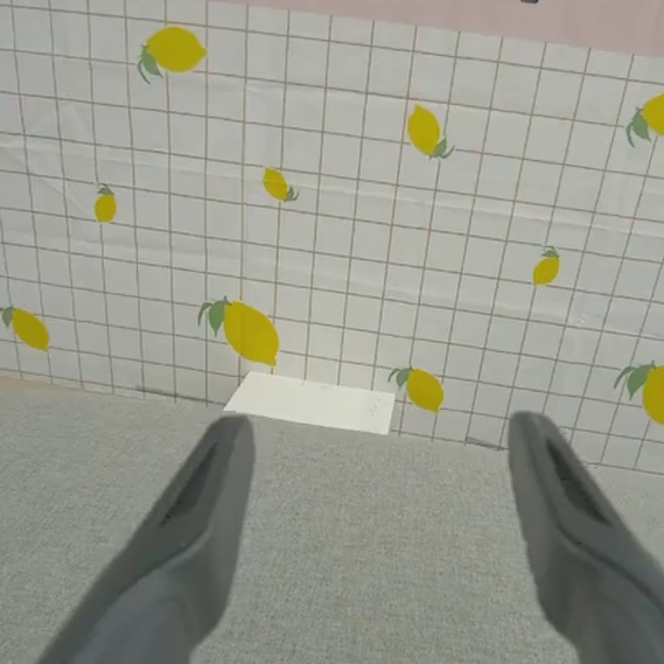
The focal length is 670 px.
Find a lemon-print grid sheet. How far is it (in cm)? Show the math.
Position in the image: (280, 209)
Opposite edges: (288, 374), (336, 18)
Apparent size = sqrt((336 - 288)^2 + (374 - 18)^2) = 359 px
Real size ≈ 46.1 cm
Distance from the camera = focal length * real size / apparent size = 670 * 46.1 / 359 = 86.0 cm
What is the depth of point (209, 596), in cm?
8.6
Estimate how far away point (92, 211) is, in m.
0.91
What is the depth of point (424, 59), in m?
0.77
